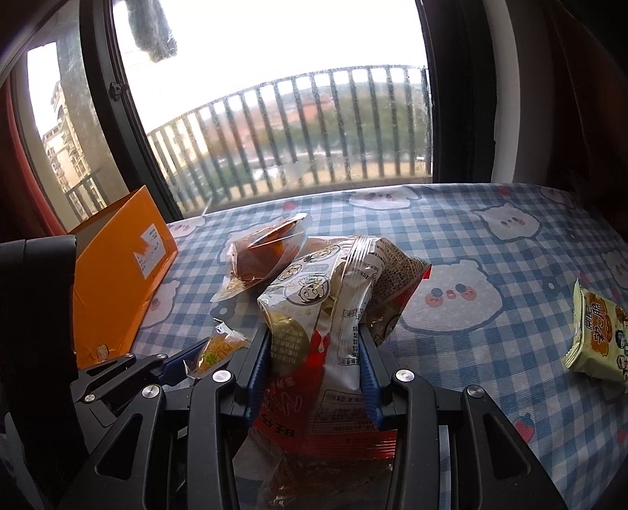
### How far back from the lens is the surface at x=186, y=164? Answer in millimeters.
Roughly 544 millimeters from the viewpoint.

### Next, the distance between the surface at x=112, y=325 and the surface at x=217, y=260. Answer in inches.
I get 6.2 inches.

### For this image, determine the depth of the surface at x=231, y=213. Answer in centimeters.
I'd estimate 38.0 centimeters.

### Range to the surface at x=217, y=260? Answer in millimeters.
The camera is 292 millimeters from the surface at x=217, y=260.

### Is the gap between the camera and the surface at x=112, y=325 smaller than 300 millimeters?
Yes.

